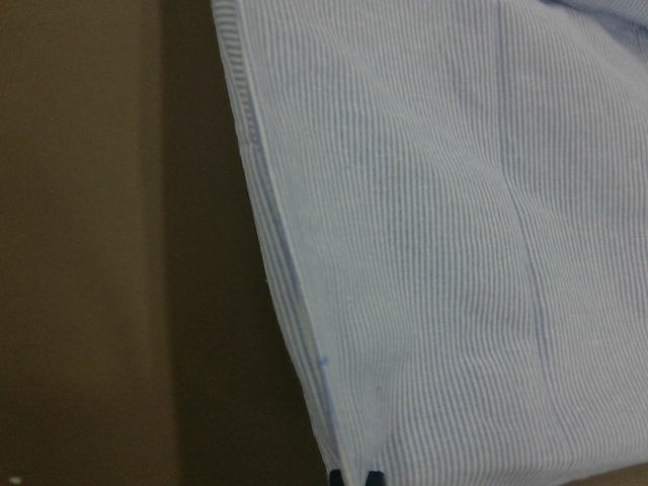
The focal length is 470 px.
Prompt: Estimate depth: pixel column 143, row 428. (in mm)
Response: 163 mm.

Prompt: What's the camera depth reading for pixel column 136, row 372? (in mm)
Response: 165 mm.

Prompt: Estimate the distance from the camera to pixel column 27, row 219. (in mm)
Response: 161 mm.

Prompt: camera to pixel column 137, row 22 distance pls
(in mm)
Response: 184 mm.

Prompt: Quick sanity check: pixel column 97, row 287 more than 70 mm out from the camera? Reply YES or NO.
Response: YES.

Prompt: From the camera, how far is pixel column 102, row 162? (in mm)
Response: 169 mm.

Prompt: Guess how far pixel column 77, row 455 is from the lens. (in mm)
Response: 156 mm.

Prompt: Please estimate how far pixel column 77, row 455 lies from pixel column 143, row 428. (in mm)
Response: 21 mm.

